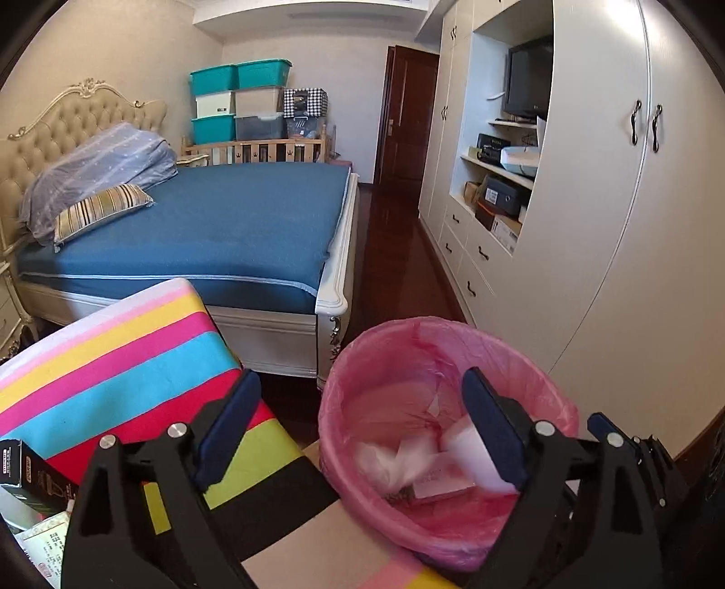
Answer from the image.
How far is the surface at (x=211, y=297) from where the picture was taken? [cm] 74.5 centimeters, roughly.
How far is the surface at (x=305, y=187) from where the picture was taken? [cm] 130.8 centimeters, roughly.
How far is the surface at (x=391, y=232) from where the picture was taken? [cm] 259.2 centimeters, roughly.
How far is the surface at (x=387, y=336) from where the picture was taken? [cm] 27.3 centimeters, roughly.
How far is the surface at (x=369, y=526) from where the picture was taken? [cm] 14.7 centimeters, roughly.
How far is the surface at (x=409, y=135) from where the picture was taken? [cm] 317.1 centimeters, roughly.
